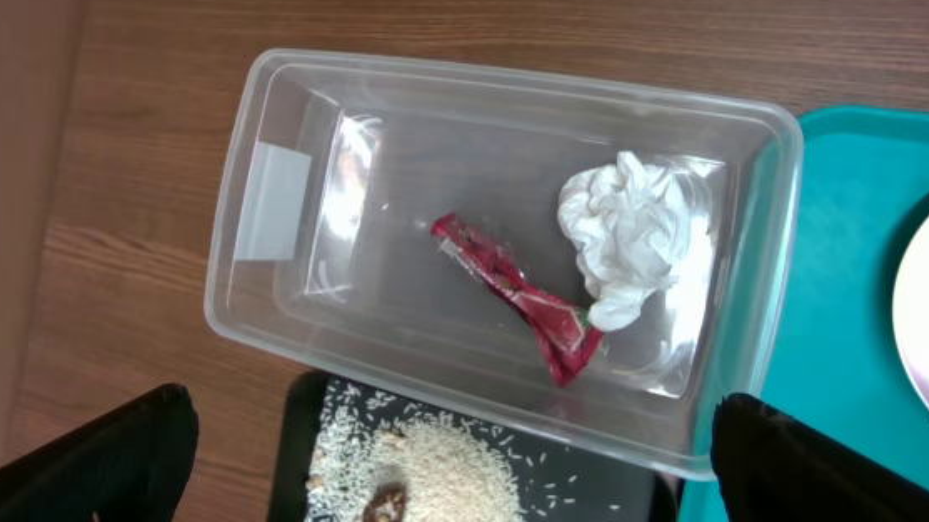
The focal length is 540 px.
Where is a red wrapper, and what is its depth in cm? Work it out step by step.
Location: (567, 339)
Opposite edges: (461, 220), (585, 365)
Span in pixels = sqrt((585 - 461)**2 + (365 - 220)**2) = 191 px
Physical span ~ 12.5 cm
Depth = focal length * physical span / span in pixels = 540 * 12.5 / 191 = 35.3 cm
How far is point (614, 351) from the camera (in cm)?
36.7
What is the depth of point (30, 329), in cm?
53.8
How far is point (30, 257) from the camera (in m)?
0.53
